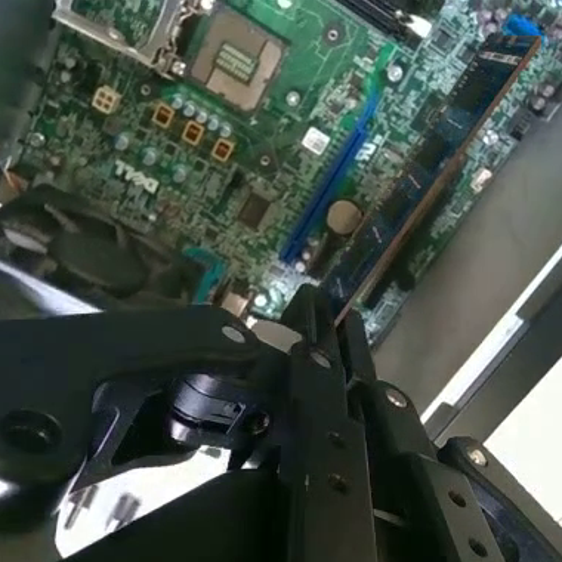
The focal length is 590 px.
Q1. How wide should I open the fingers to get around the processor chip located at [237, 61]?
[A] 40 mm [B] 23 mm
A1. A

